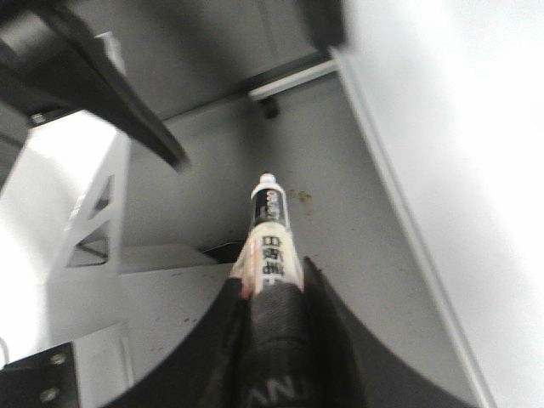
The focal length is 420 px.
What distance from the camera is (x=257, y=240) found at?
5.41 inches

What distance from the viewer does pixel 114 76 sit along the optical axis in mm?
179

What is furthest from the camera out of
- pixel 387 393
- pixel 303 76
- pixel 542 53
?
pixel 303 76

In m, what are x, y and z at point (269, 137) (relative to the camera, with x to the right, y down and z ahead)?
(0.002, -0.168, 1.231)

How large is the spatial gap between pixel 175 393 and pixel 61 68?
15.2cm

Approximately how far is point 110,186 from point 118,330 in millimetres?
190

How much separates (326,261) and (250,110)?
19.84 inches

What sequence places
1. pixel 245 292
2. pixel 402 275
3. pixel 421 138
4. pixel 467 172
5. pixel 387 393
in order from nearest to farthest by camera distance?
pixel 387 393
pixel 245 292
pixel 467 172
pixel 421 138
pixel 402 275

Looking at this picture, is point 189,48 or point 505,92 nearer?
point 505,92

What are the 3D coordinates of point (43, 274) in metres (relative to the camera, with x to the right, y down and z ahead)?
(-0.252, 0.089, 0.473)

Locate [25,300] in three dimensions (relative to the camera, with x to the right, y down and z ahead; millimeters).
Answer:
(-270, 118, 468)

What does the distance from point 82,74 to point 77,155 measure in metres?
0.288

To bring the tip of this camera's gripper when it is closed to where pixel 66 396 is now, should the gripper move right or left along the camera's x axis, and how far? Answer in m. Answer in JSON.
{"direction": "left", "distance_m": 0.163}

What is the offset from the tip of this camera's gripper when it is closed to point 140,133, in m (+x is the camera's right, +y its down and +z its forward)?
(-0.059, -0.058, 0.066)

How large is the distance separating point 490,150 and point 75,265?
17.91 inches

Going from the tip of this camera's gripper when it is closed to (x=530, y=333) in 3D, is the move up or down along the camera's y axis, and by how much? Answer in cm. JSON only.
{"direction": "down", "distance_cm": 7.2}

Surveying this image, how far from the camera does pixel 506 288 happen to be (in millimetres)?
332

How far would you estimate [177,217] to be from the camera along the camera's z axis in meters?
1.210

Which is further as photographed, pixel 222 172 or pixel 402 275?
pixel 222 172

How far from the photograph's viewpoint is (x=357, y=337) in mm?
77

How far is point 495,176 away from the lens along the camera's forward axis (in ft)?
1.082

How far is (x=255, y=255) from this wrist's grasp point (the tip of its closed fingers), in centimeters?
1.9

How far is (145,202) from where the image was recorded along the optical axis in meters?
1.257

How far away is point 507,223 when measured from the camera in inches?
12.82

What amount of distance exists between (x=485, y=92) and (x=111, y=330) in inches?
18.63

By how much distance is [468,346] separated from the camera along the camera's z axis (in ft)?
1.215

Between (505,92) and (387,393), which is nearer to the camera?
(387,393)
